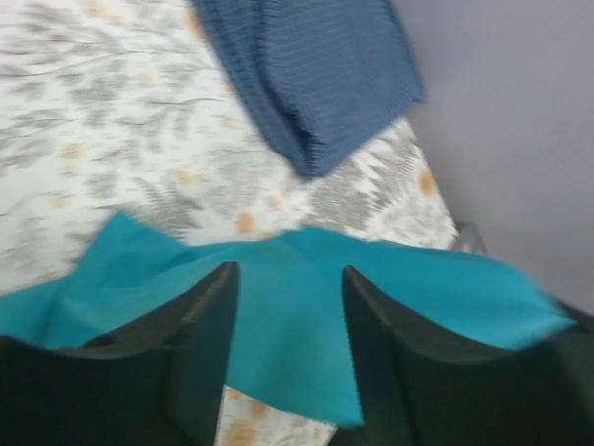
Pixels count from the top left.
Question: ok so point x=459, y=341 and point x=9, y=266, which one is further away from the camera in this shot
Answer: Point x=9, y=266.

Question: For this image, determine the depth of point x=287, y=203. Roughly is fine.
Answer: Estimated at 45 centimetres.

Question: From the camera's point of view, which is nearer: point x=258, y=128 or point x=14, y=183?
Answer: Point x=14, y=183, it seems.

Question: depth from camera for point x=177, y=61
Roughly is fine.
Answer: Roughly 37 centimetres.

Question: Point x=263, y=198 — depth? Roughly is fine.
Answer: Somewhere near 43 centimetres.

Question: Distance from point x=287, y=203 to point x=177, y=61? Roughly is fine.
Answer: That's roughly 19 centimetres.

